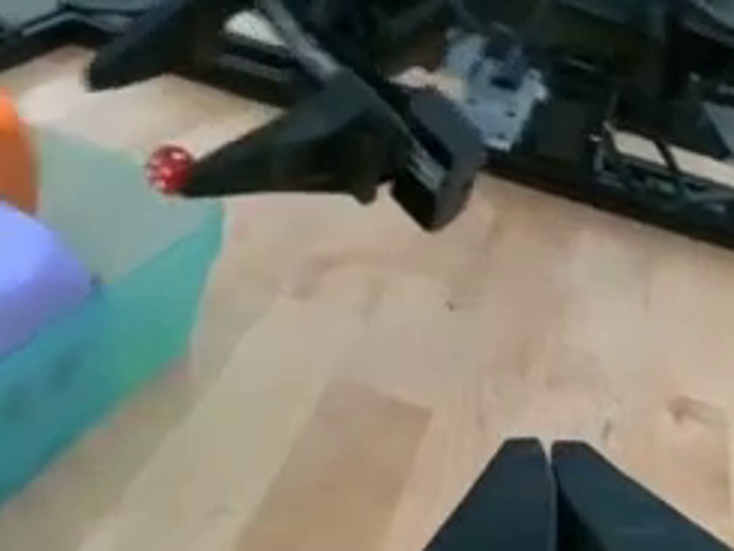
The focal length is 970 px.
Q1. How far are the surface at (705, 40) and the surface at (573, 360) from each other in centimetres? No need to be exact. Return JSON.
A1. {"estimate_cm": 59}

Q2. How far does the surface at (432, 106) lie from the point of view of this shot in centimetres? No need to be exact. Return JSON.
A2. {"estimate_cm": 36}

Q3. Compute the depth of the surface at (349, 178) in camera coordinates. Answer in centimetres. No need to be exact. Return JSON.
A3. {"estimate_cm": 39}

